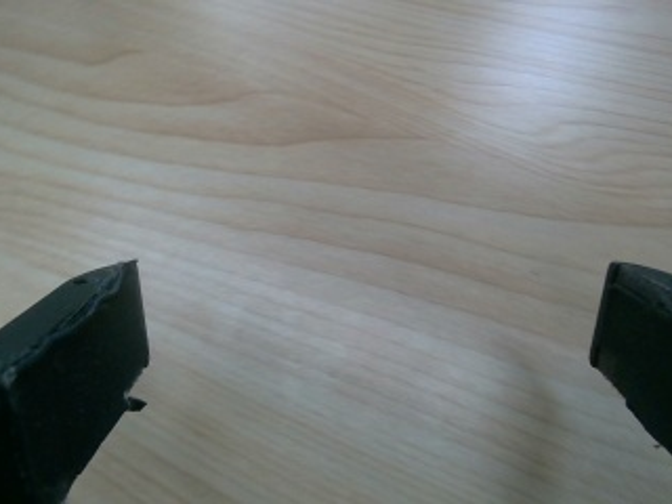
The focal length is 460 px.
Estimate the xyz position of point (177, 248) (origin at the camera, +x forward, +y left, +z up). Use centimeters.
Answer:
(12.5, 4.4, 0.1)

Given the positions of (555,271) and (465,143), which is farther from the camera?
(465,143)

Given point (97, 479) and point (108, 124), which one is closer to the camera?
point (97, 479)

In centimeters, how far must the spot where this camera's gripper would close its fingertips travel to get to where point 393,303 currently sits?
1.1

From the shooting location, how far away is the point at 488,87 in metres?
0.155

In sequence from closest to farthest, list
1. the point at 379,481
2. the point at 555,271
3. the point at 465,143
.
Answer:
the point at 379,481, the point at 555,271, the point at 465,143

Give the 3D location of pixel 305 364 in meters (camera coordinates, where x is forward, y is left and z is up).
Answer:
(0.110, 0.007, -0.027)

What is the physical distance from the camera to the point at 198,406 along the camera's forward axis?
105 millimetres

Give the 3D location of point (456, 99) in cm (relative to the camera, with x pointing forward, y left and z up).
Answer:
(15.2, -4.0, 5.1)

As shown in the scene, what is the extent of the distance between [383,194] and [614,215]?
0.215ft

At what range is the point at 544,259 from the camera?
123mm

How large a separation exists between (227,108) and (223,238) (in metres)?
0.050

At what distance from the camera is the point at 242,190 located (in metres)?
0.134

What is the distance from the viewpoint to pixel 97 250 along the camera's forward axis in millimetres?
125

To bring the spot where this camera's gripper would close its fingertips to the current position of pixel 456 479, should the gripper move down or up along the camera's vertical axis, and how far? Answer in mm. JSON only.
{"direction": "down", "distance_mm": 42}

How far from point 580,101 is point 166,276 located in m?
0.141

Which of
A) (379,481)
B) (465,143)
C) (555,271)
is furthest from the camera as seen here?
(465,143)

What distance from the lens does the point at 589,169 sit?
0.451 feet

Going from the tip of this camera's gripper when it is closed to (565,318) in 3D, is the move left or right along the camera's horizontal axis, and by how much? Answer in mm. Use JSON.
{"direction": "right", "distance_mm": 50}

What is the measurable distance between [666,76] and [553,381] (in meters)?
0.121

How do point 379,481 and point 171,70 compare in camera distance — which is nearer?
point 379,481

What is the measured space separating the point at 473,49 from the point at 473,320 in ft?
0.341

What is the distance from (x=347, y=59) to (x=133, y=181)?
8.4 cm

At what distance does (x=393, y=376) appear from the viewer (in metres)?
0.108

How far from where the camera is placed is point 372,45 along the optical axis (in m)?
0.166

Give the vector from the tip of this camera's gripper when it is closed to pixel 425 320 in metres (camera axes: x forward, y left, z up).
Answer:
(0.002, -0.015, -0.011)

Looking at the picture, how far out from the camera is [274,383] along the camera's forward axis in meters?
0.107
